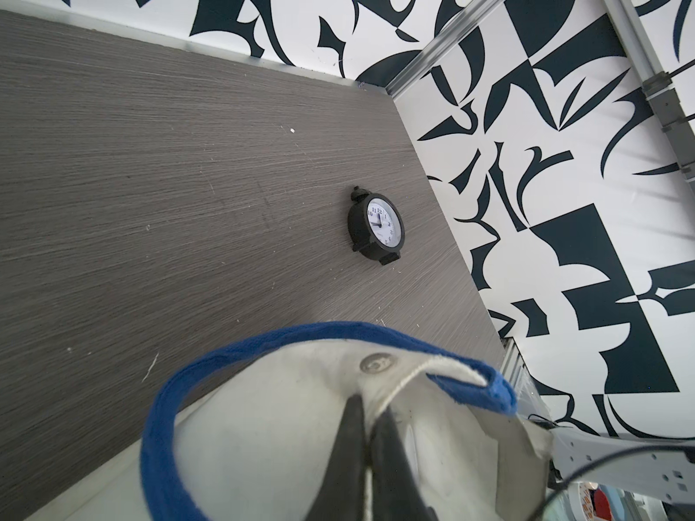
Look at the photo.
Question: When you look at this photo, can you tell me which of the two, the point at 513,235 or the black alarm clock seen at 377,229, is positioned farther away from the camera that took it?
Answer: the point at 513,235

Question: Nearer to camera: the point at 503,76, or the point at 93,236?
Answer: the point at 93,236

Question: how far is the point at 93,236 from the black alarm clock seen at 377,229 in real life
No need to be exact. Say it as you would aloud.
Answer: thirty-four centimetres

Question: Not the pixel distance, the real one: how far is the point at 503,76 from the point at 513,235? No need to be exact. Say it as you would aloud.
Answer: thirty-five centimetres

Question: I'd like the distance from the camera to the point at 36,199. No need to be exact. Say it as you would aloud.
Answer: twenty-five centimetres

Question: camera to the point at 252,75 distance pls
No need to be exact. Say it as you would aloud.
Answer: forty-six centimetres

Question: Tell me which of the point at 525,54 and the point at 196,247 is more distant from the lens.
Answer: the point at 525,54

